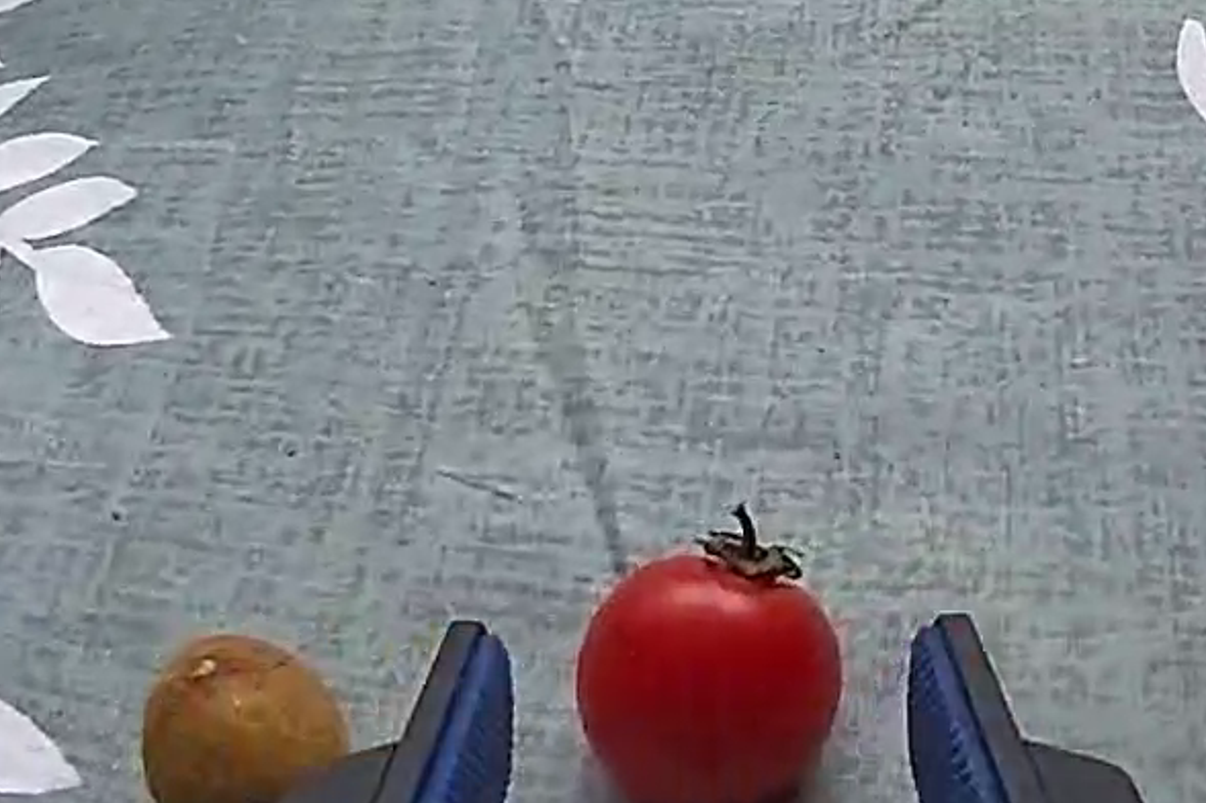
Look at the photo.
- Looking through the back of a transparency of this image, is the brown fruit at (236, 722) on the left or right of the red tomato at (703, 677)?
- right
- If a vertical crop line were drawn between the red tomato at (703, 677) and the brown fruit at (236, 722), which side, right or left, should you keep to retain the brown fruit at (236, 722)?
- left
